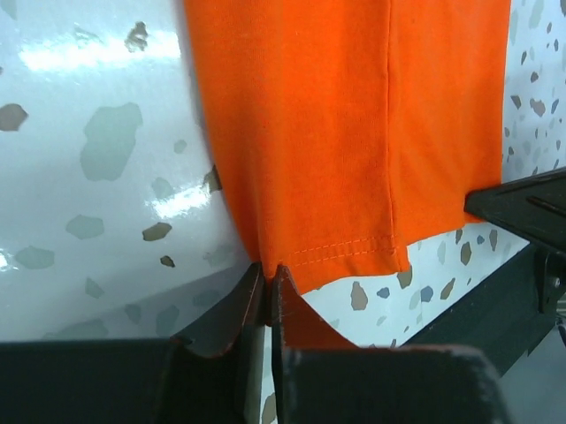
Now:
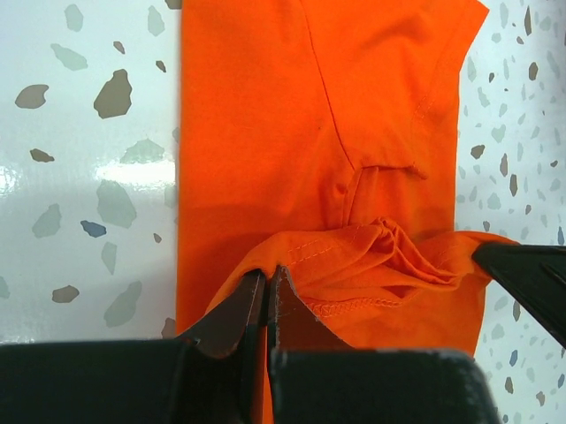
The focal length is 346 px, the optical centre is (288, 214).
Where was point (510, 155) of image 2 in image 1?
out of view
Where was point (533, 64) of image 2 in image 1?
out of view
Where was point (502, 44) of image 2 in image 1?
out of view
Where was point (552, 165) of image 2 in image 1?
out of view
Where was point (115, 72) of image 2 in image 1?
out of view
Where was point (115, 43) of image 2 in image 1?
out of view
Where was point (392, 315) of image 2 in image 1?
out of view
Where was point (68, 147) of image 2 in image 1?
out of view
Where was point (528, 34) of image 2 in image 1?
out of view
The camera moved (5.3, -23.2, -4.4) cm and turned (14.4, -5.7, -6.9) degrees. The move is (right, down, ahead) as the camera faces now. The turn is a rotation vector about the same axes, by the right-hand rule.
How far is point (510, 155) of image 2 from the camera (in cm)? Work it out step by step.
Match in image 1: out of view, so can't triangulate
Depth: about 31.2 cm
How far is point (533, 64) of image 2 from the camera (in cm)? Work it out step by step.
Match in image 1: out of view, so can't triangulate
Depth: about 32.5 cm
